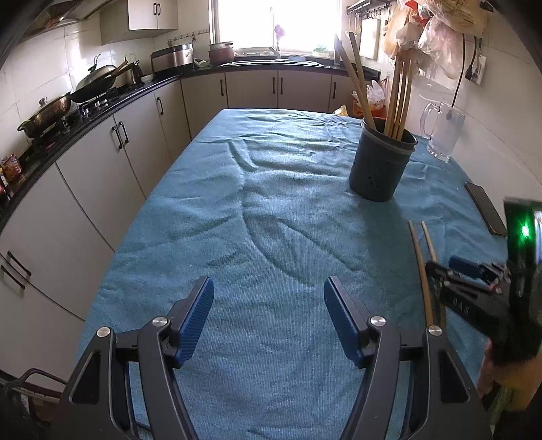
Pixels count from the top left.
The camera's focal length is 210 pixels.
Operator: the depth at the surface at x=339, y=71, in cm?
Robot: 106.2
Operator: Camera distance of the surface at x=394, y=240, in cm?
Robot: 22.7
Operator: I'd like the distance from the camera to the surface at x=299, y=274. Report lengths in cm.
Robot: 19.9
